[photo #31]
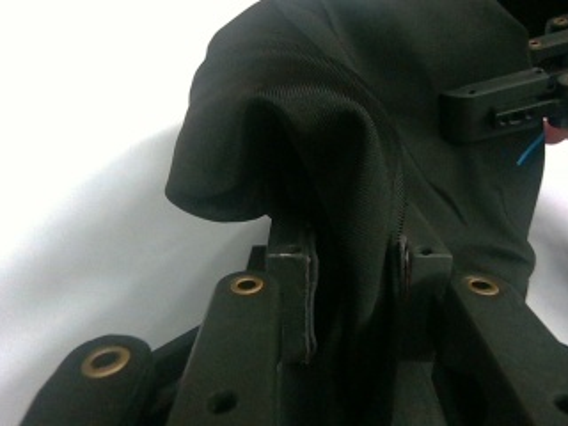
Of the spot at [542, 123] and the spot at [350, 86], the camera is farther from the spot at [542, 123].
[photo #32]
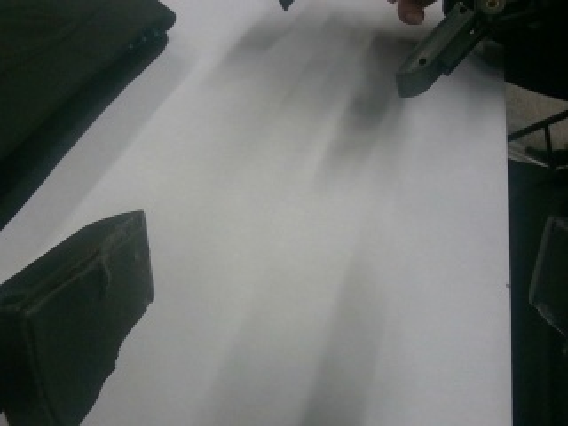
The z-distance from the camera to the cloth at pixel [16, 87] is 153mm.
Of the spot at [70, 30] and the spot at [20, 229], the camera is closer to the spot at [20, 229].
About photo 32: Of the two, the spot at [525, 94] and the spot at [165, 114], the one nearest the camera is the spot at [165, 114].
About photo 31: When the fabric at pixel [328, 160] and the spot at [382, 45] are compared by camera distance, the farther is the spot at [382, 45].
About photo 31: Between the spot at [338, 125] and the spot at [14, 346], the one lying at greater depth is the spot at [14, 346].
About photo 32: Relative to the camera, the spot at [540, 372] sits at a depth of 158mm.
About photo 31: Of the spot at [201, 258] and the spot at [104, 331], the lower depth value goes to the spot at [104, 331].
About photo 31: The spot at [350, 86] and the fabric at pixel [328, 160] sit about 17mm from each other.
